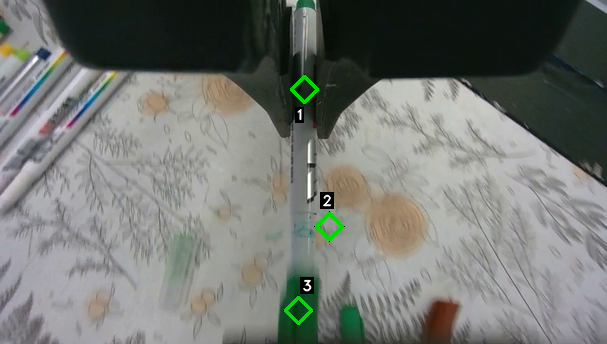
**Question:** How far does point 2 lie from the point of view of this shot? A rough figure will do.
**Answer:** 0.20 m

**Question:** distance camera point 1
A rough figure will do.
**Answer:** 0.12 m

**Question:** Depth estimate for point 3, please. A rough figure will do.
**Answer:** 0.09 m

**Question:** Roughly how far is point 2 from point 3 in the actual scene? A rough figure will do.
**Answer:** 0.11 m

